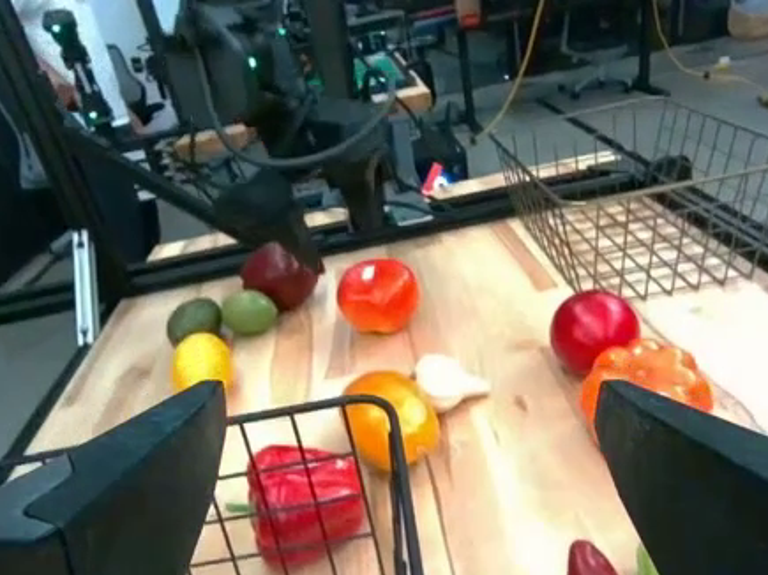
In the camera's view, shifting the gripper which way, right or left, would widen the sideways gap to the red pepper near (309, 508)?
right

If the camera photo were rotated 360 degrees, which side of the garlic would the red pepper near (309, 508) appear on: left or right?
left

Reading the picture as a north-up map, is the red pepper near (309, 508) further south than the garlic?
yes

If the red pepper near (309, 508) and the tomato near (380, 291) were slid sideways until both sat on one line of sight from the camera, which would be hidden behind the other, the red pepper near (309, 508) or the tomato near (380, 291)?
the tomato

